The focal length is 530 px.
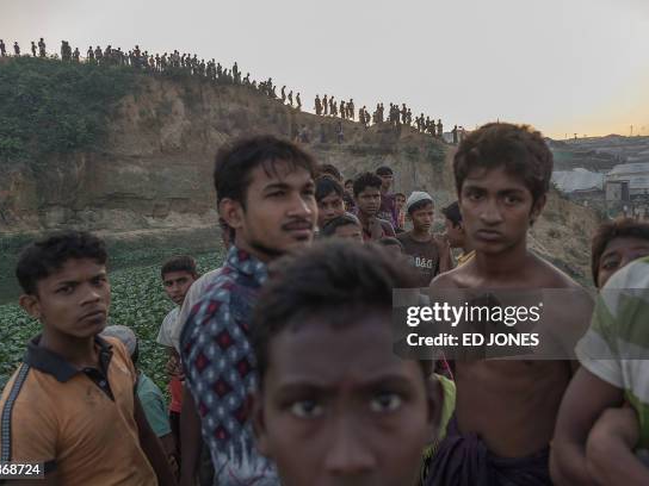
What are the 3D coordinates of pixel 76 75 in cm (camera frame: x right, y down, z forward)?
(-1412, -956, 3019)

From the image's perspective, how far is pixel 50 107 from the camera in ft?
91.2

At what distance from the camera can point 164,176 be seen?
29416 millimetres

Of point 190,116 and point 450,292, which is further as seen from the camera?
point 190,116

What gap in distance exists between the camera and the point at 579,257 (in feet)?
94.9

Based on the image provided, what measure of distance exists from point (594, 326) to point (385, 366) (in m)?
0.67

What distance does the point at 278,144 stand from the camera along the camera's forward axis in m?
1.96

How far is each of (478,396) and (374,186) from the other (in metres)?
3.49

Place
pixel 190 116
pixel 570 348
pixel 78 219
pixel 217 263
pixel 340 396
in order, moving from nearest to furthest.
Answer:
pixel 340 396 → pixel 570 348 → pixel 217 263 → pixel 78 219 → pixel 190 116

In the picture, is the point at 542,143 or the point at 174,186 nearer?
the point at 542,143

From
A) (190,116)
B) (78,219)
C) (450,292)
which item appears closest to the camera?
(450,292)

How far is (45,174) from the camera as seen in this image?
25.9 metres

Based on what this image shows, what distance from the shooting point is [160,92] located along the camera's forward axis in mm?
32108

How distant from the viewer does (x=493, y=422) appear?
2.08 meters

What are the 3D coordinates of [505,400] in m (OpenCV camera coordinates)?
(0.70, 0.61, 2.04)

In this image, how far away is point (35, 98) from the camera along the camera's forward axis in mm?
28085

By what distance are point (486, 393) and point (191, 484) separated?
1.29m

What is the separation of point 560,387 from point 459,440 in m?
0.44

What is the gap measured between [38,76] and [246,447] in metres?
33.4

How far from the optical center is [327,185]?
4527mm

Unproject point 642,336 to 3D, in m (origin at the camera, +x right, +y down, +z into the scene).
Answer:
(0.78, 0.23, 1.29)

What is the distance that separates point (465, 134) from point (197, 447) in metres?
1.83
